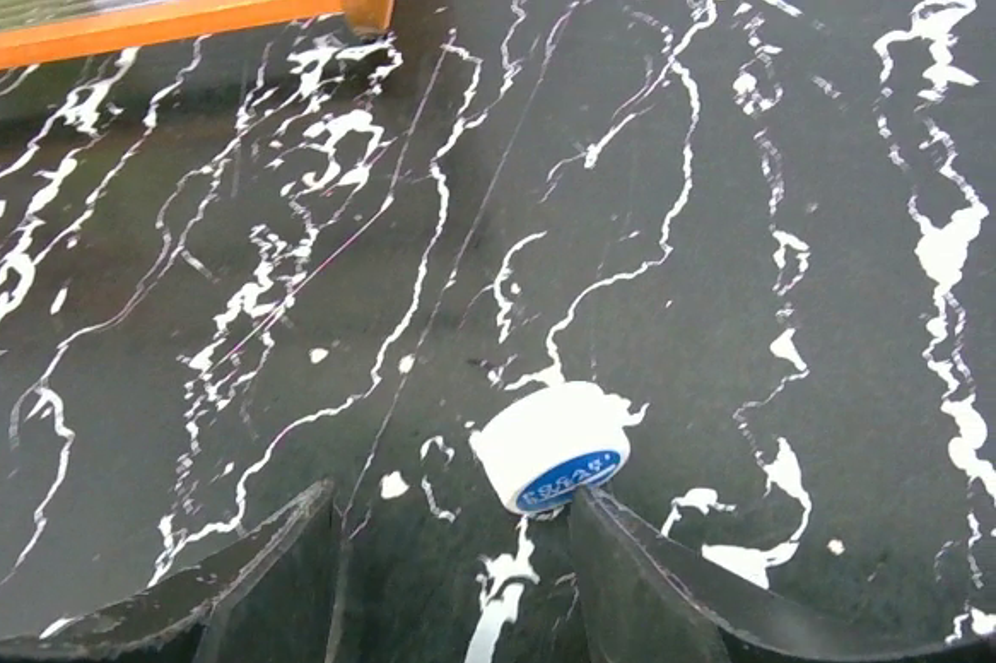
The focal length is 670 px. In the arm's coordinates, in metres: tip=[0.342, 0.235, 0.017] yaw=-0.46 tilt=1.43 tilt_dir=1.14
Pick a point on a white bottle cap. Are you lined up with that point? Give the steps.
White bottle cap: pixel (557, 441)
Spot straight below the gripper: (457, 521)
Gap right in the image ≈ 0.026 m
Gap up in the image ≈ 0.015 m
Image right, in the arm's axes = (cos(yaw), sin(yaw)) = (cos(-0.46), sin(-0.46)) = (0.896, -0.444)
Image up, in the arm's axes = (-sin(yaw), cos(yaw)) = (0.444, 0.896)
Move = gap right · image right + gap up · image up = 0.026 · (0.896, -0.444) + 0.015 · (0.444, 0.896) = (0.030, 0.002) m
Goal = tip + move = (0.342, 0.235) + (0.030, 0.002) = (0.372, 0.237) m
Distance to move = √(0.030² + 0.002²) = 0.030 m
Lined up (within 0.02 m)? 0.030 ≥ 0.02, so no
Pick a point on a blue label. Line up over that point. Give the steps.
Blue label: pixel (554, 489)
Spot straight below the gripper: (457, 521)
Gap right in the image ≈ 0.024 m
Gap up in the image ≈ 0.004 m
Image right, in the arm's axes = (cos(yaw), sin(yaw)) = (cos(-0.46), sin(-0.46)) = (0.896, -0.444)
Image up, in the arm's axes = (-sin(yaw), cos(yaw)) = (0.444, 0.896)
Move = gap right · image right + gap up · image up = 0.024 · (0.896, -0.444) + 0.004 · (0.444, 0.896) = (0.023, -0.007) m
Goal = tip + move = (0.342, 0.235) + (0.023, -0.007) = (0.365, 0.228) m
Distance to move = √(0.023² + (-0.007)²) = 0.024 m
Lined up before the move (within 0.02 m)? 0.024 ≥ 0.02, so no
